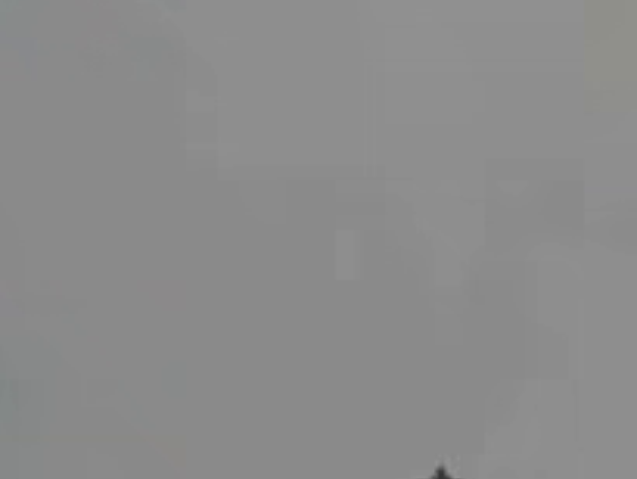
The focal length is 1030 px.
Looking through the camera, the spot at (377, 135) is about 71cm away.
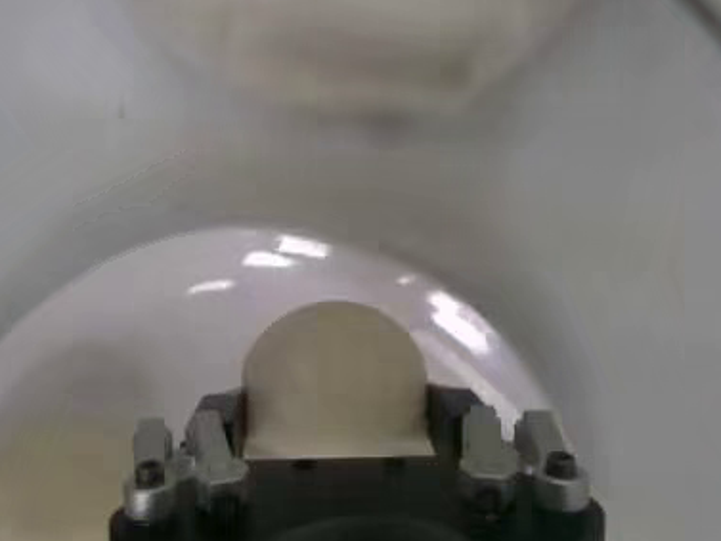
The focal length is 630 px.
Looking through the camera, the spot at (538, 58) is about 36cm away.
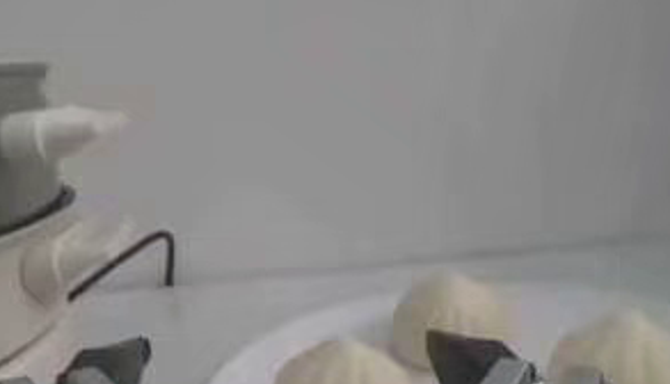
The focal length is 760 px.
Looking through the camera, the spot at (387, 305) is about 57cm away.
